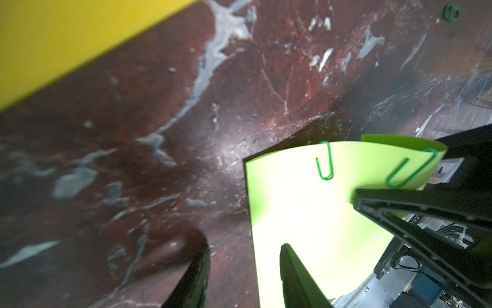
Suppose the lime green document at (305, 214) got nudged directly away from the green paperclip at (429, 149). Would it move to the left or right in the image?
Answer:
Left.
Calling sorted(objects, key=lambda o: o.y) on pixel coordinates with y pointing down, which is first, the lime green document at (305, 214) or the green paperclip at (429, 149)?
Answer:
The green paperclip.
Which side of the lime green document at (305, 214), right or left in the camera view, faces away from the green paperclip at (429, 149)?
Answer:
Left.
